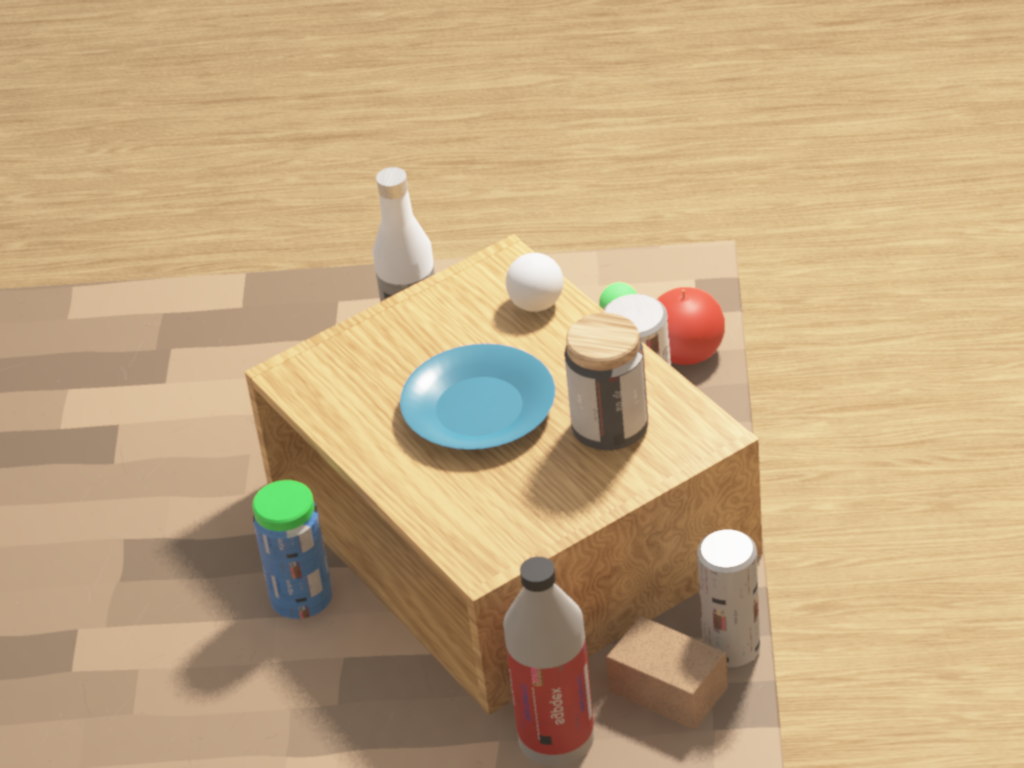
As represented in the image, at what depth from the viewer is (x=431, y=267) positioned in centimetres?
280.7

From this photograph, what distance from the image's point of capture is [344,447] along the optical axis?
8.426ft

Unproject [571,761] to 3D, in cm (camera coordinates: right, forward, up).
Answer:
(5.3, 245.7, -33.8)

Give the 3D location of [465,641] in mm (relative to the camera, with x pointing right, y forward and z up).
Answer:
(-43, 2561, -241)

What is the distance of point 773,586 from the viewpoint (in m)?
3.557

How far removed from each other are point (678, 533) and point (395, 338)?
0.355 m

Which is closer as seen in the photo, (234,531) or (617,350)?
(617,350)

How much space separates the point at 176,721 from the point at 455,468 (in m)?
0.348

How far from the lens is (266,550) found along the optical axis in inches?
100.72

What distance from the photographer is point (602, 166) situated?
4.246 metres

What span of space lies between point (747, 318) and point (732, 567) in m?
1.545

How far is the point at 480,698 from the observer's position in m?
2.508

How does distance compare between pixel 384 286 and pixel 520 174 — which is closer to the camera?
pixel 384 286

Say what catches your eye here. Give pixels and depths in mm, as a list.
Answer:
- can [729,595]: 2455 mm
- bottle [548,668]: 2370 mm

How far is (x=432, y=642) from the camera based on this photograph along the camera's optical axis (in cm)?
256.4

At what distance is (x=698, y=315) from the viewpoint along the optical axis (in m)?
2.790

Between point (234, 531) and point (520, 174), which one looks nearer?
point (234, 531)

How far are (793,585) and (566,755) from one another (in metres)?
1.153
